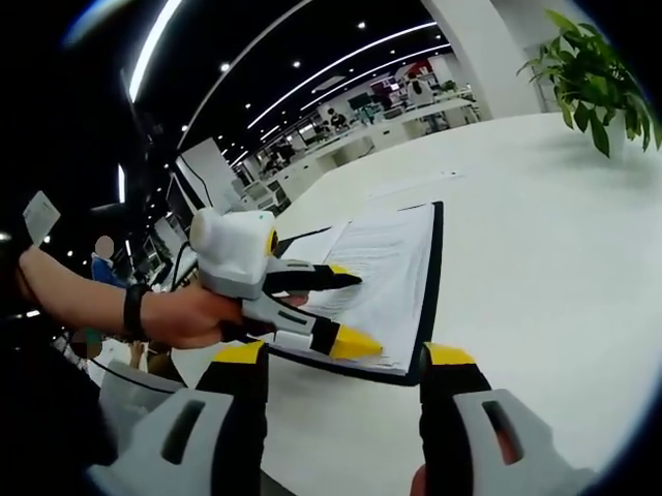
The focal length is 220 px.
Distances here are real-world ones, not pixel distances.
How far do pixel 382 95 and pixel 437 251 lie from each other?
521.3 cm

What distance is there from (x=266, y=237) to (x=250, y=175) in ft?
18.641

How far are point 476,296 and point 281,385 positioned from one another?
245mm

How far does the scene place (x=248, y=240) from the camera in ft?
0.559

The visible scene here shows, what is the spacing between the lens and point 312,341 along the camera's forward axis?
0.605 ft

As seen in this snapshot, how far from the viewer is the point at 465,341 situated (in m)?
0.165

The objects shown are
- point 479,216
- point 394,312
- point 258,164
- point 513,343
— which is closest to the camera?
point 513,343

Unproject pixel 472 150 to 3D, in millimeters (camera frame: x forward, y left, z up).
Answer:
(496, -385, 297)

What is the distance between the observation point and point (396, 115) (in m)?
3.257

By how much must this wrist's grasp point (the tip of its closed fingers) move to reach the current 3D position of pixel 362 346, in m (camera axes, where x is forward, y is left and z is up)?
(0.060, -0.018, -0.023)

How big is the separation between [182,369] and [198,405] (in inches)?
19.08

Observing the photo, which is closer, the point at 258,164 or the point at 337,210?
the point at 337,210

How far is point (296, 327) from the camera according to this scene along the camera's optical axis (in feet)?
0.591

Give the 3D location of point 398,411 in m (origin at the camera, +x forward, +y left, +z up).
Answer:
(0.145, -0.051, -0.135)

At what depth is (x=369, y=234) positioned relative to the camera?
15.24 inches

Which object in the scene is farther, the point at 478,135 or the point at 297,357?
the point at 478,135

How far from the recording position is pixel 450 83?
11.735ft

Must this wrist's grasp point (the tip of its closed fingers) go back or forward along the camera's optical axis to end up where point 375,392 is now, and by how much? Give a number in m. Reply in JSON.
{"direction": "forward", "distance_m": 0.046}

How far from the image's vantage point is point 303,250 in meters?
0.491

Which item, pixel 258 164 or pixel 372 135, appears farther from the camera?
pixel 258 164

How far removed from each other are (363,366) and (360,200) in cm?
45.9

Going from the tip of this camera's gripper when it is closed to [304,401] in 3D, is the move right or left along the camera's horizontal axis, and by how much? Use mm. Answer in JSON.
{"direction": "left", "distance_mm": 41}

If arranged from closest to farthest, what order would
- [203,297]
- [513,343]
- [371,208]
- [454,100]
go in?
[513,343] → [203,297] → [371,208] → [454,100]

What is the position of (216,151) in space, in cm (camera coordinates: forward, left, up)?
(417.0, 287.5, 239.9)

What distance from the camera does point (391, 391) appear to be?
165 mm

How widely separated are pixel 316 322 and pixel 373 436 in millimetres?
118

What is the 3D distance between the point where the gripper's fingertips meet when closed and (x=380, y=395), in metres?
0.087
